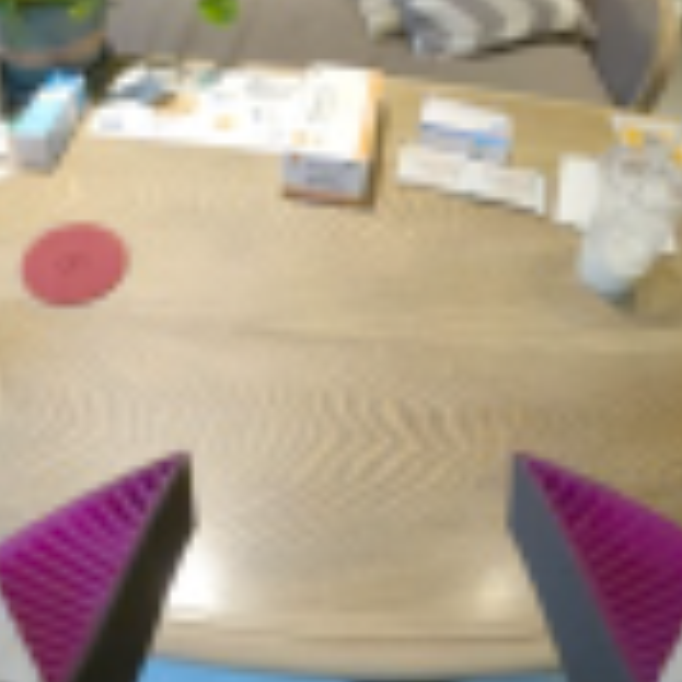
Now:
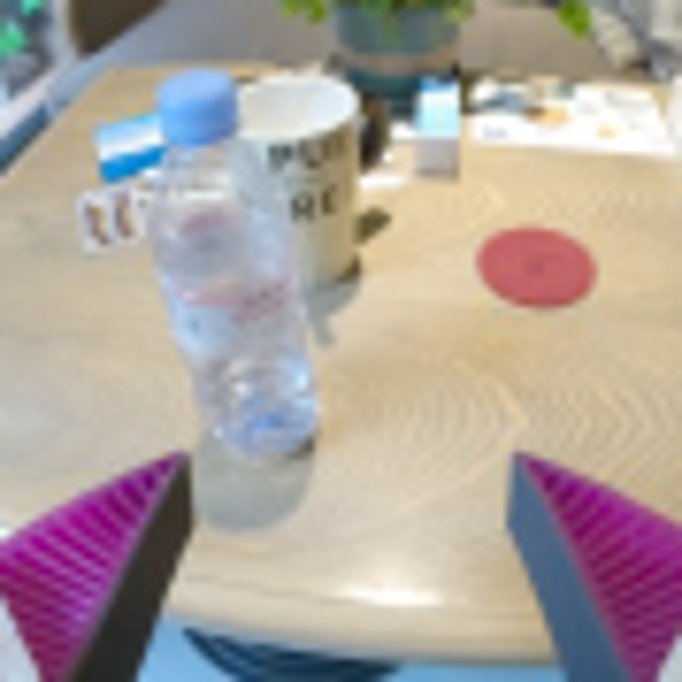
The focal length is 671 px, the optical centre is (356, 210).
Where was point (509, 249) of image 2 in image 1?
[55, 245]
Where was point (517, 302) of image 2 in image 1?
[39, 297]
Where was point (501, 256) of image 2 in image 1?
[45, 252]
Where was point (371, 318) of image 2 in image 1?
out of view
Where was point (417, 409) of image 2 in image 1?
out of view
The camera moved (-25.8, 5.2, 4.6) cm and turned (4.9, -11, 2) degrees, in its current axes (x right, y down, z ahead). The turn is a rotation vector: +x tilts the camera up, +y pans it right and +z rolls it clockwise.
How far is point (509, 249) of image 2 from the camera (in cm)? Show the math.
Match in image 1: (55, 245)
Lens distortion: too large to triangulate
Estimated depth ≈ 50.3 cm
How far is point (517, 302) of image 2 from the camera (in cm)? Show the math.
Match in image 1: (39, 297)
Lens distortion: too large to triangulate
Estimated depth ≈ 45.4 cm
